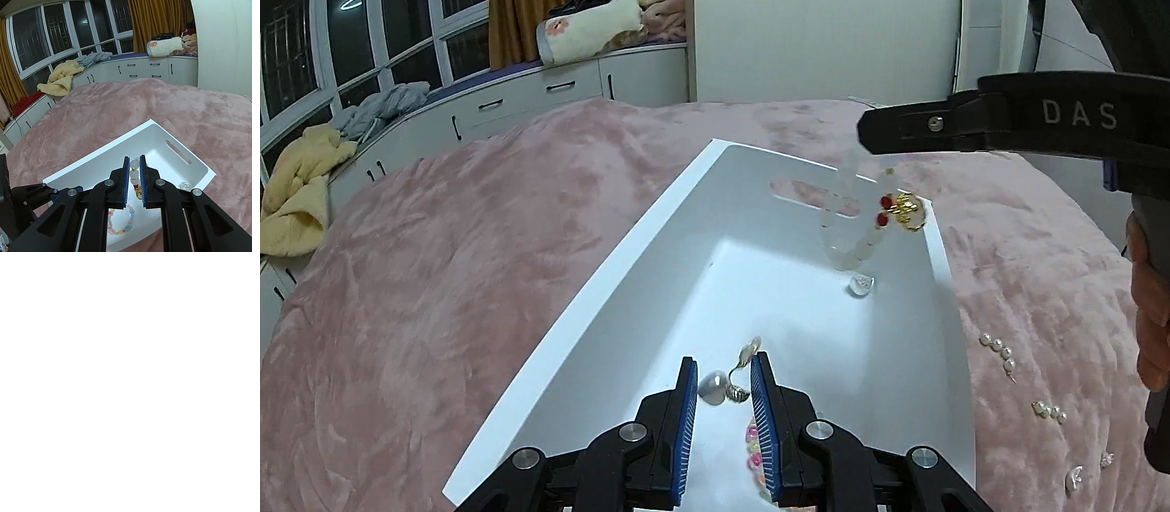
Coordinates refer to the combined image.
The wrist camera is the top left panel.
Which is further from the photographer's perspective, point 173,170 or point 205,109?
point 205,109

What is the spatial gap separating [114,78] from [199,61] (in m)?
1.359

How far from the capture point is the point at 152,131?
274 millimetres

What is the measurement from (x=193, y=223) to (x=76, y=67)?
5.965 ft

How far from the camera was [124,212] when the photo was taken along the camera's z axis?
0.215 meters

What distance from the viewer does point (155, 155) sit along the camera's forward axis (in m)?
0.314

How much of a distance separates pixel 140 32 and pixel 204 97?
1.746 m

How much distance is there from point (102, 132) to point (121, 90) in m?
0.279

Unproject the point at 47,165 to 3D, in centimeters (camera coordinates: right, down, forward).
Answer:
(-31.6, 15.4, 37.8)

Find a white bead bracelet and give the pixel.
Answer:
(134,175)

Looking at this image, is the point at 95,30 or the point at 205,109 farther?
the point at 95,30

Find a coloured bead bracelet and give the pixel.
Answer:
(127, 226)

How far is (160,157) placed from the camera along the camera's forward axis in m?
0.304

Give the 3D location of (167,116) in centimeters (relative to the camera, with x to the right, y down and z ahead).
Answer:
(14.8, -3.6, 40.6)

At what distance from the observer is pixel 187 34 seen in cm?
98.0

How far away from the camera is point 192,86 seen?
57.2cm

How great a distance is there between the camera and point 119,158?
26.9cm

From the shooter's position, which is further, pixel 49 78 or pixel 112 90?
pixel 49 78

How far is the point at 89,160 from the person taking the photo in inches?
8.70
